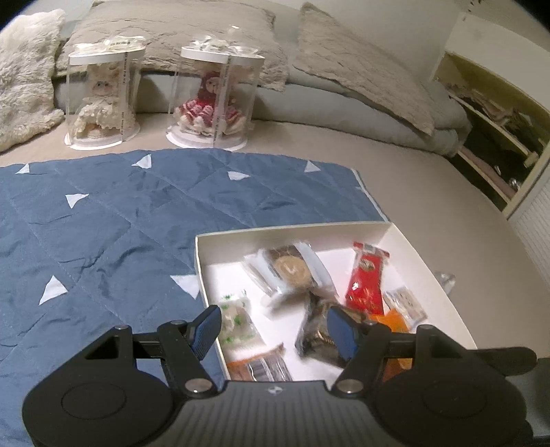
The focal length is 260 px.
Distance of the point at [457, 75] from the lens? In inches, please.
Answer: ~40.2 in
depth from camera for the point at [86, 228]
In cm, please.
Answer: ~27.7 cm
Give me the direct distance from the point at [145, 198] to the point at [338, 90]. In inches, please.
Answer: ~29.5 in
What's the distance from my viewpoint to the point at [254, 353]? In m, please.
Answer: ~0.247 m
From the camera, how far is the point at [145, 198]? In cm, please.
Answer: ~33.6 cm
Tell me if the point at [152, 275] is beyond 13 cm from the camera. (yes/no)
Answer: Yes
